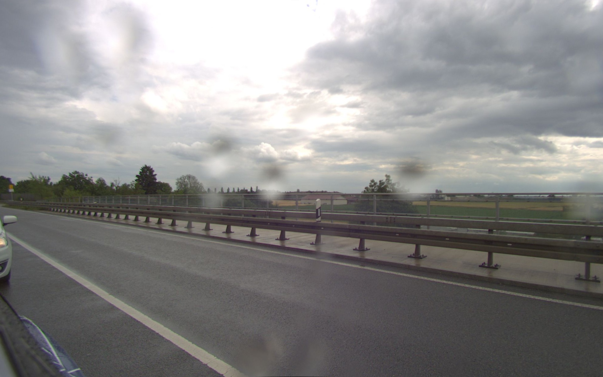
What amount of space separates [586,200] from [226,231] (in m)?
10.3

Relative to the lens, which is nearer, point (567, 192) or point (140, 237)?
point (567, 192)

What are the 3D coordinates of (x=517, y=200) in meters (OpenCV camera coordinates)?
(5.69, 0.33, 8.07)

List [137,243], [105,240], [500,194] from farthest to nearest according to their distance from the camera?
1. [105,240]
2. [137,243]
3. [500,194]

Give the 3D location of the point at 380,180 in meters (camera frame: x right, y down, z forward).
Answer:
(11.06, -0.87, 41.59)

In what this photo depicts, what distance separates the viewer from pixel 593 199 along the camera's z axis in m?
7.12

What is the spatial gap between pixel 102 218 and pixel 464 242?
2030 cm

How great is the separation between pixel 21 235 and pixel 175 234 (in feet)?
20.1

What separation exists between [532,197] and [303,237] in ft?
19.7

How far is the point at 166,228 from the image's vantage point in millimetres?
12612

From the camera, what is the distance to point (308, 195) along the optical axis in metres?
12.6

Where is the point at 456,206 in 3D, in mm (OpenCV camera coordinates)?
(4569, 521, 8963)

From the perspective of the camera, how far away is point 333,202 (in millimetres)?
11953

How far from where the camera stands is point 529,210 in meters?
7.87

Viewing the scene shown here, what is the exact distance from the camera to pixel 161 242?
31.4ft

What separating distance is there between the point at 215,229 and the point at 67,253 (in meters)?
4.97

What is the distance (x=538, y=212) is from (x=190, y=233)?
34.0 feet

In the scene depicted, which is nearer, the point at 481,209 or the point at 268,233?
the point at 481,209

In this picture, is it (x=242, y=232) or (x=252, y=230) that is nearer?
(x=252, y=230)

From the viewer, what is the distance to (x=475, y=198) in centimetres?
858

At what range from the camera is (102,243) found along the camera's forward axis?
31.1 ft

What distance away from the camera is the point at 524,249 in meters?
5.11

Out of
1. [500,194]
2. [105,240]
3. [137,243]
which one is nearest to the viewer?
[500,194]
